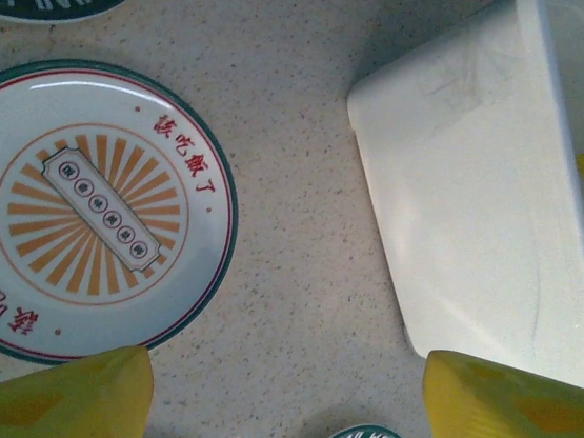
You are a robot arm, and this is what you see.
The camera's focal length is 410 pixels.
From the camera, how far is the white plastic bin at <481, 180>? 0.280 m
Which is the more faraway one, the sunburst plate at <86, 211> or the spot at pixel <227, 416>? The spot at pixel <227, 416>
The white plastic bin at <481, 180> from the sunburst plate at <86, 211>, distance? 0.256 m
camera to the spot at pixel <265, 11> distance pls 0.334 m
